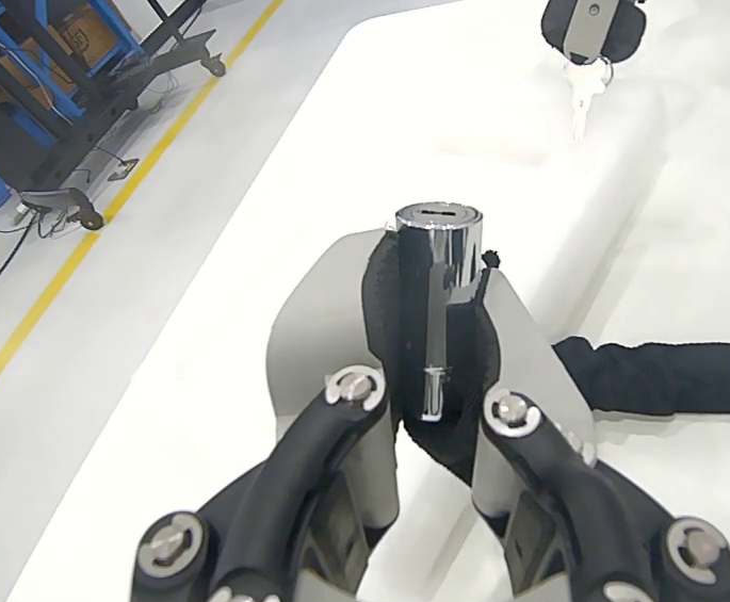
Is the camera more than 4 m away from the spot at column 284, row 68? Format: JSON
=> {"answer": false}
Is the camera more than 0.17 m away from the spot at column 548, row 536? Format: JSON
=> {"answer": false}
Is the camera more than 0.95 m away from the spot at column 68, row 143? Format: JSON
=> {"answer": true}
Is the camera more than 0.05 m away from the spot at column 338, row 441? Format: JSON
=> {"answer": true}
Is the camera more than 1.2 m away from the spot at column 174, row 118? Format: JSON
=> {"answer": true}
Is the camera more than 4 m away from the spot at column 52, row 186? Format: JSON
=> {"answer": false}
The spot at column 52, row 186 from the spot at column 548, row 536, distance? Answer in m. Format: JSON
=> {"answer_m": 2.4}
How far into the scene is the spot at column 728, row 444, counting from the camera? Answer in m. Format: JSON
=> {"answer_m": 0.2}
